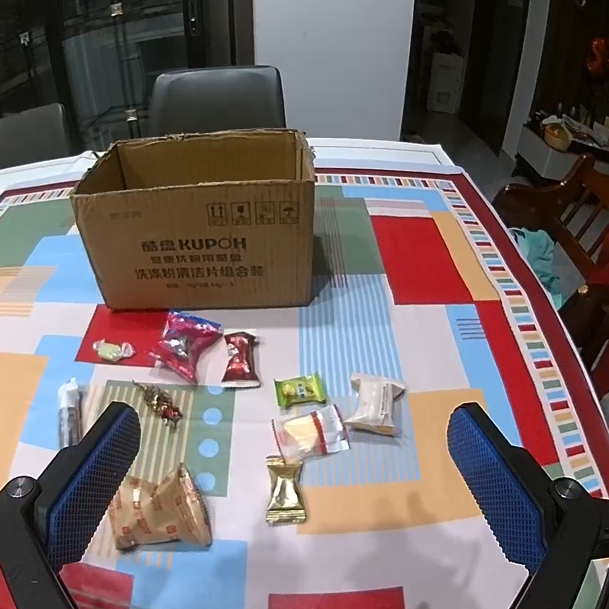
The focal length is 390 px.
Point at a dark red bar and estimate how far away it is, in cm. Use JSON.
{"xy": [240, 357], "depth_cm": 35.3}
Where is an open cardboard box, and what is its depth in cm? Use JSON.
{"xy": [199, 241], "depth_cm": 35.2}
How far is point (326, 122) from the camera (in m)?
1.453
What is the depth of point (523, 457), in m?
0.076
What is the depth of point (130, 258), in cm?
36.1
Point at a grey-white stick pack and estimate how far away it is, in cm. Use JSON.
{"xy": [69, 412], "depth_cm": 30.5}
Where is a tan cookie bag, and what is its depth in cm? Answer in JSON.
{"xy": [161, 509], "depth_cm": 23.1}
